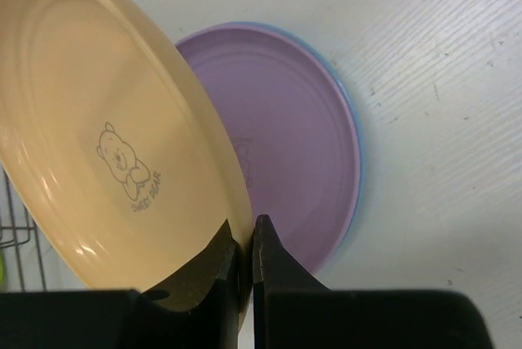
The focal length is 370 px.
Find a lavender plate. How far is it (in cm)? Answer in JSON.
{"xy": [280, 100], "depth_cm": 25.3}
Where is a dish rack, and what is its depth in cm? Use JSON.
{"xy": [14, 251], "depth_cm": 46.5}
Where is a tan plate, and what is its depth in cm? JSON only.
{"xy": [109, 136], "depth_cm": 18.5}
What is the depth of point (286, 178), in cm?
25.8
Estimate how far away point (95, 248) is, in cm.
22.5
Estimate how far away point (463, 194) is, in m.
0.222
